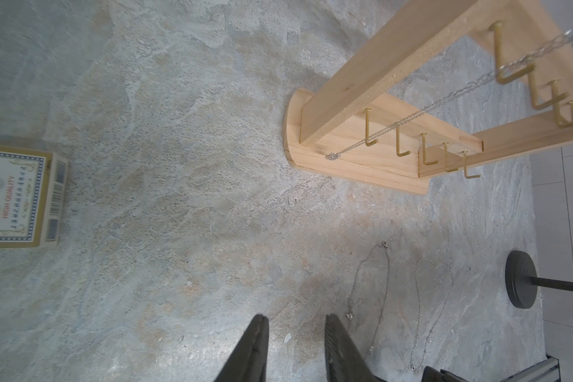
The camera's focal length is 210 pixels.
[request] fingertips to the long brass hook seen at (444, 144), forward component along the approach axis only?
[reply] 17.5 centimetres forward.
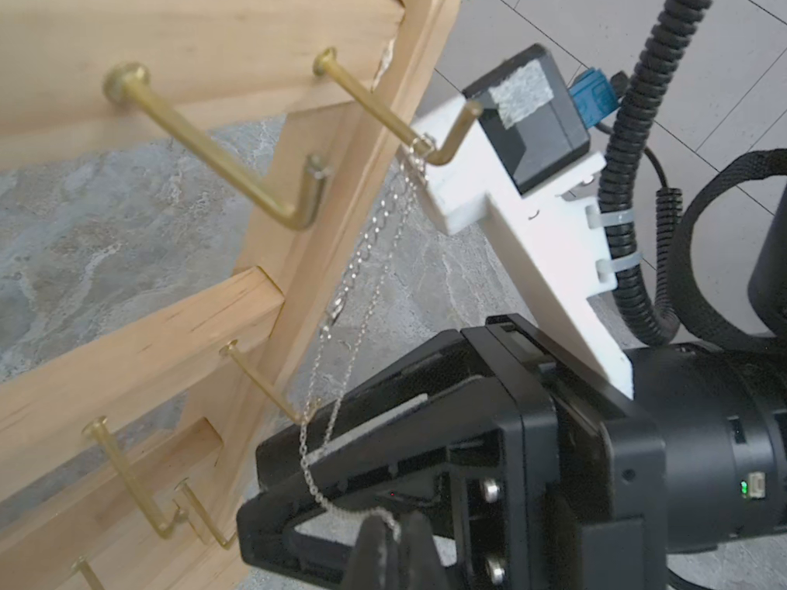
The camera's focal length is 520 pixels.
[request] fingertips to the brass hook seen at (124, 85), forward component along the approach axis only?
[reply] 1.2 centimetres forward.
